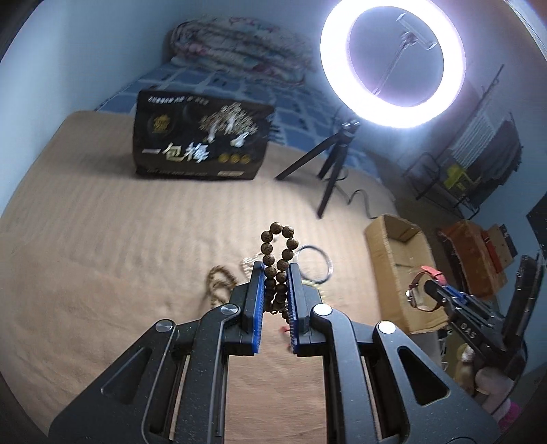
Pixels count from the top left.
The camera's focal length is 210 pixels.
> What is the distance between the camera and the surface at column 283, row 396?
roughly 19.5 cm
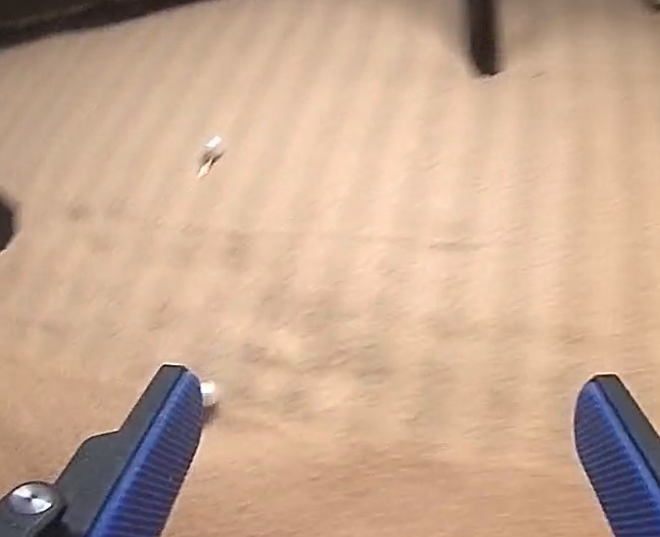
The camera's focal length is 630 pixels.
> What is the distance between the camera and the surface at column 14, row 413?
roughly 22.2 cm
